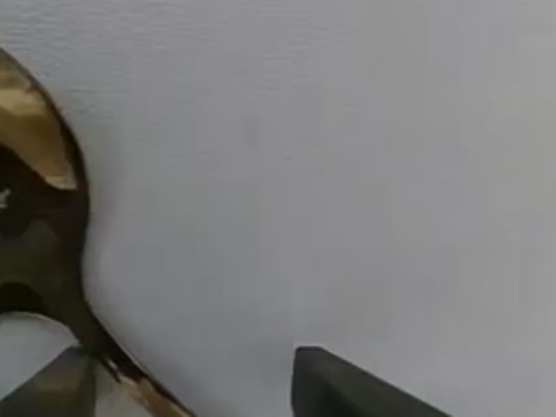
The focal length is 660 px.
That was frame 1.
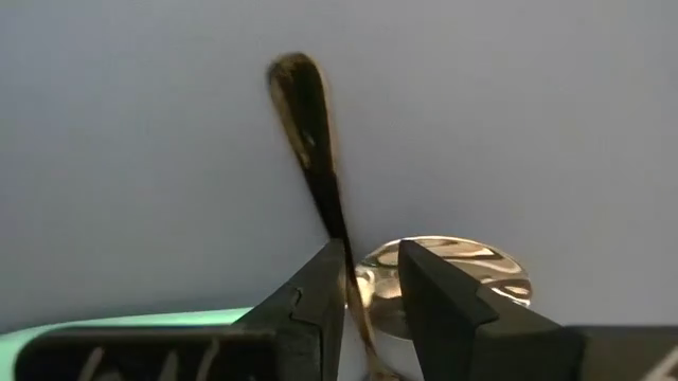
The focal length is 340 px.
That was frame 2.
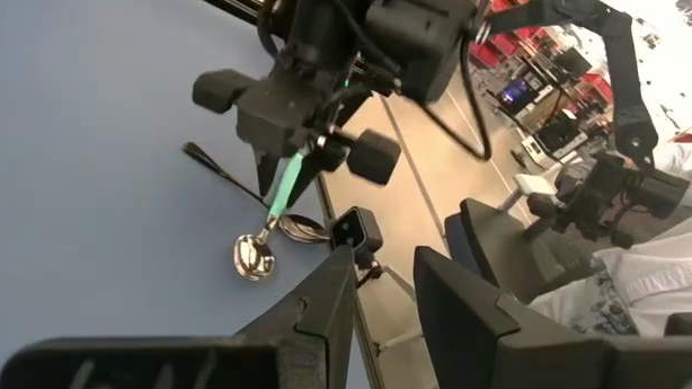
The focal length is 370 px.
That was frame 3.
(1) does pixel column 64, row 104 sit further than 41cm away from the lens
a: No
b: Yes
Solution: a: No
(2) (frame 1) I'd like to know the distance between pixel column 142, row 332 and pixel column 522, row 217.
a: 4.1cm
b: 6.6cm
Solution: b: 6.6cm
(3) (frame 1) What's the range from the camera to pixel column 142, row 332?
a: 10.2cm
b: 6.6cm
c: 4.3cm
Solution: a: 10.2cm
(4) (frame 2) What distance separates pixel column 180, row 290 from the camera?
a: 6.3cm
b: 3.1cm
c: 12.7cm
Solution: c: 12.7cm
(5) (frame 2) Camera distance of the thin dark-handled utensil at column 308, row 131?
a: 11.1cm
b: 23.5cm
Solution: a: 11.1cm
